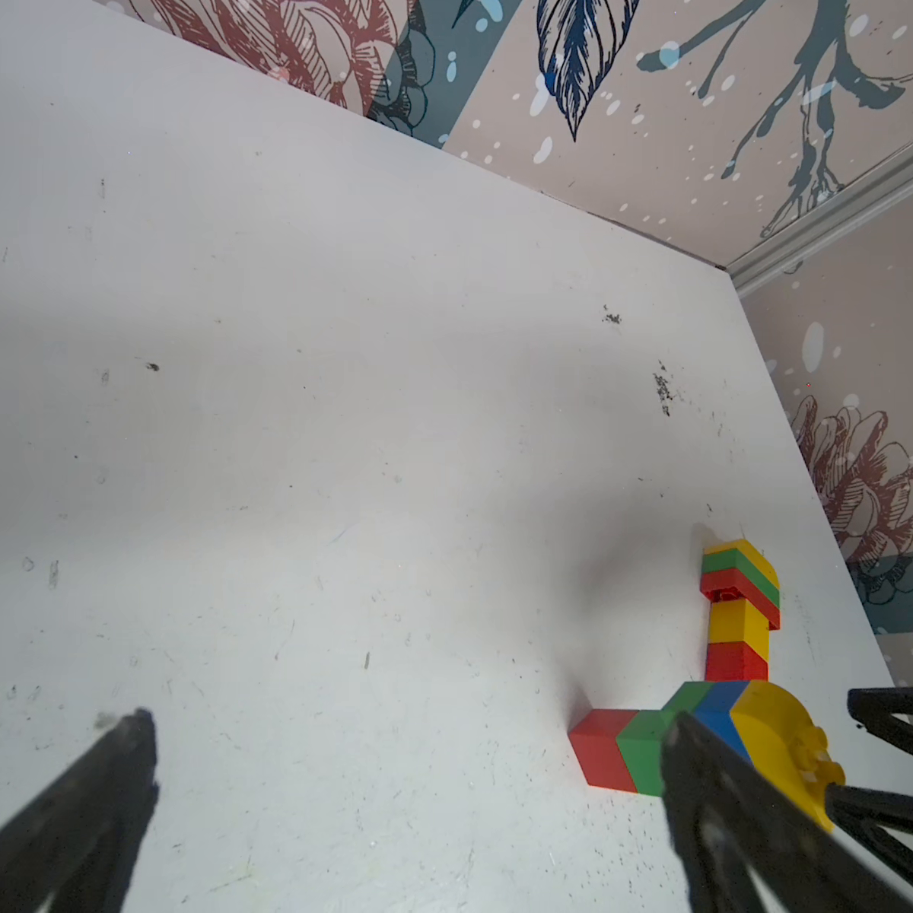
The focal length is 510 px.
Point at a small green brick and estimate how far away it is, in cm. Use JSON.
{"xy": [725, 559], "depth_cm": 46.7}
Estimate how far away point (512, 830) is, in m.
0.296
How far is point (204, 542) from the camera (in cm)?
26.4
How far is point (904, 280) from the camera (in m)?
0.650
